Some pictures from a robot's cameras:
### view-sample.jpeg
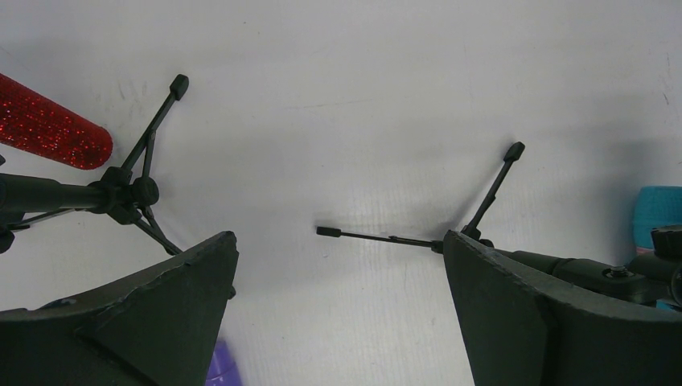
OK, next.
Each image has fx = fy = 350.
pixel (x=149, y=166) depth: 30 cm
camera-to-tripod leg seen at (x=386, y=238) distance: 32 cm
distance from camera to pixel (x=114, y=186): 24 cm
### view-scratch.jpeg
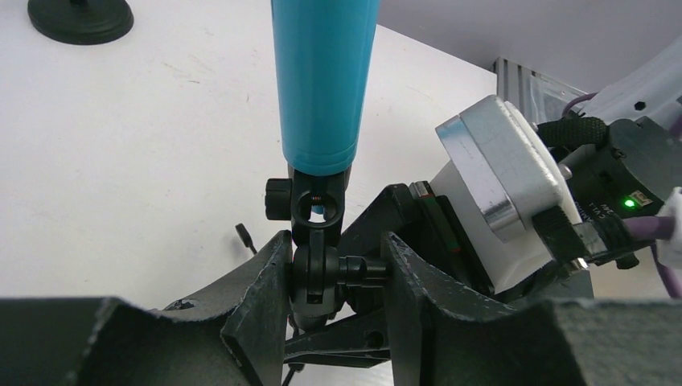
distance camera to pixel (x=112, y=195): 33 cm
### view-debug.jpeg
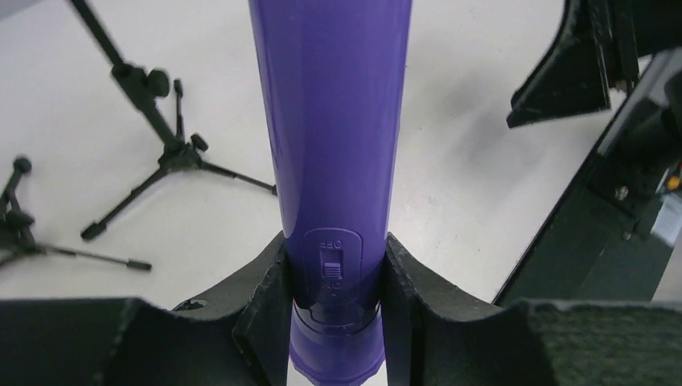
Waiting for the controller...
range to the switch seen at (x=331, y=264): 10 cm
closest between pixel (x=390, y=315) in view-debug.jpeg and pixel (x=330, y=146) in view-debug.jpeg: pixel (x=330, y=146) in view-debug.jpeg
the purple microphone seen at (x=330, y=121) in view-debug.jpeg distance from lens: 8 cm
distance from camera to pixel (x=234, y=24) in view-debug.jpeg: 50 cm
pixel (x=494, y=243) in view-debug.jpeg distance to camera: 39 cm
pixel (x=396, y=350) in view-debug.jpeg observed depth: 10 cm
